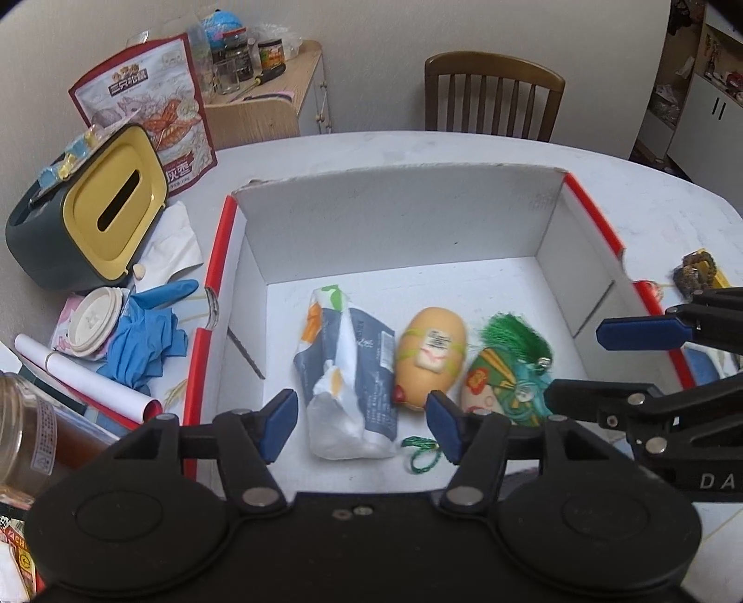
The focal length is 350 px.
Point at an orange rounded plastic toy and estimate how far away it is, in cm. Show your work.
Pixel: (432, 350)
Edges: (398, 348), (460, 369)
Span in the image = sqrt((460 - 398)^2 + (369 - 348)^2) = 65 px
Real span: about 4.4 cm
Depth = focal length * real span / span in the image = 350 * 4.4 / 65 = 23.7 cm
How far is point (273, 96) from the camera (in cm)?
54.6
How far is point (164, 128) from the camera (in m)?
0.351
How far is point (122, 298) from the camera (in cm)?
29.4
